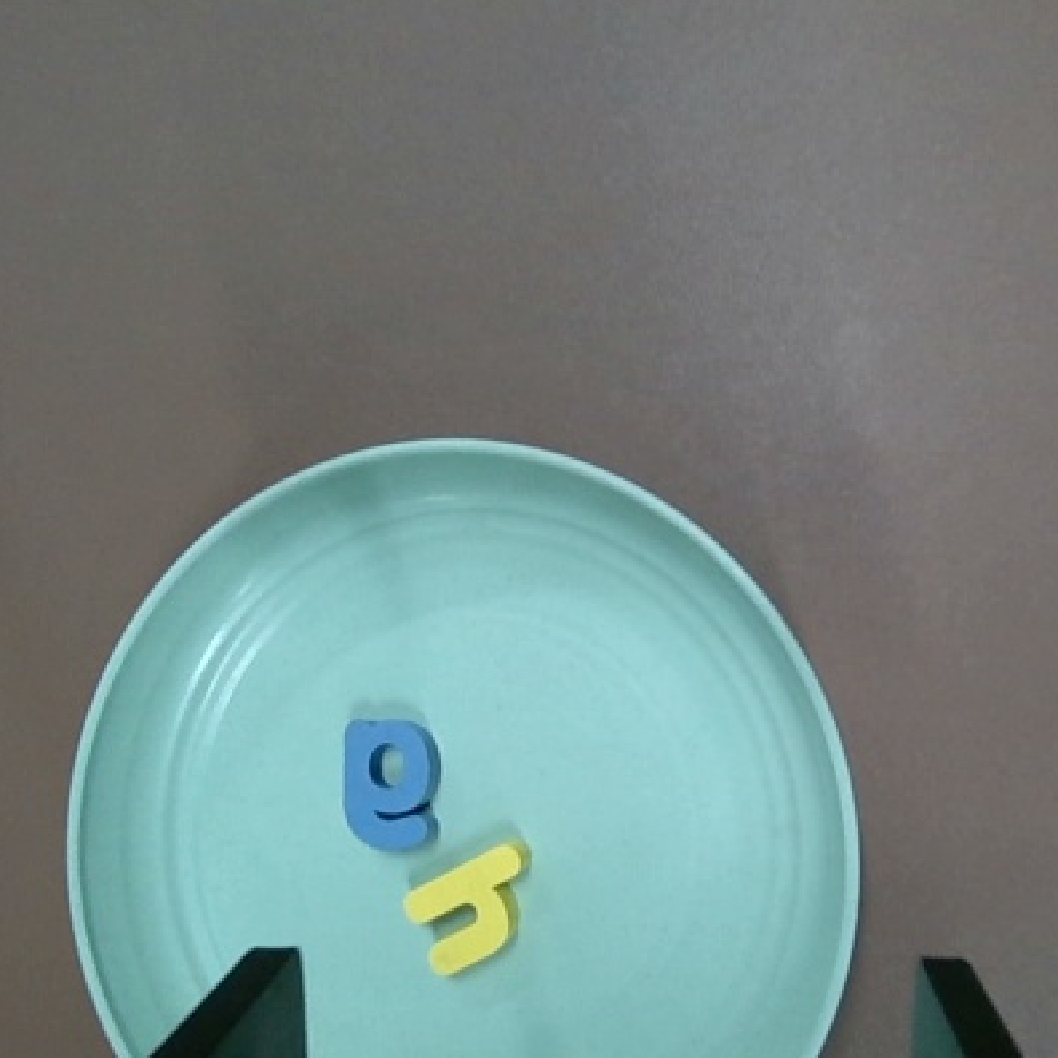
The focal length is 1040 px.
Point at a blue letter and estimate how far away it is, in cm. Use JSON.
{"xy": [383, 786], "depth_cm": 26.6}
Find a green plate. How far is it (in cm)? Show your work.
Position in the image: (615, 500)
Edge pixels: (68, 842), (858, 842)
Apparent size = 858 − 68 = 790 px
Actual size ≈ 19.9 cm
Distance from the camera = focal length × actual size ÷ apparent size = 1040 × 19.9 ÷ 790 = 26.2 cm
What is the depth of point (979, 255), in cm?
26.0
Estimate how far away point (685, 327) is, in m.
0.272
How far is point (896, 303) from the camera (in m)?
0.263
